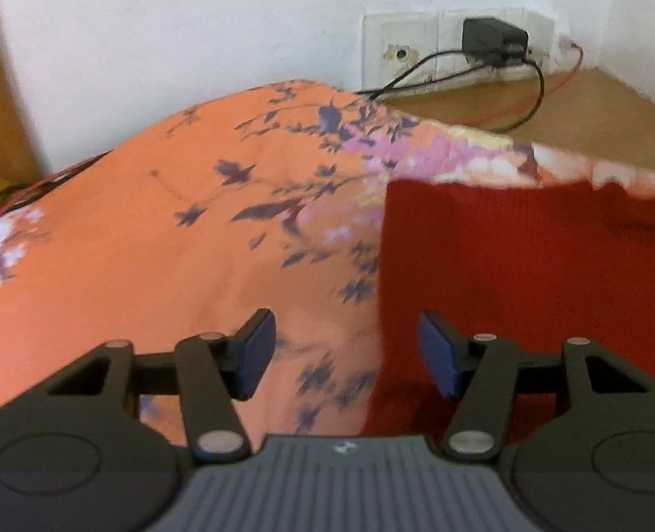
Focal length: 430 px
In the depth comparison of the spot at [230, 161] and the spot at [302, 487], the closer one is the spot at [302, 487].
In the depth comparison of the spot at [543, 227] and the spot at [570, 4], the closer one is the spot at [543, 227].
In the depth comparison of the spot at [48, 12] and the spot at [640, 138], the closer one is the spot at [48, 12].
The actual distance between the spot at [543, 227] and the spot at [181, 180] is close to 10 inches.
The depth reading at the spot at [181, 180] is 12 inches.
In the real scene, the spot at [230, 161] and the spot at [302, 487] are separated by 12 inches, point to point.
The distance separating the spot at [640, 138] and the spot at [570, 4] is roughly 8 inches.
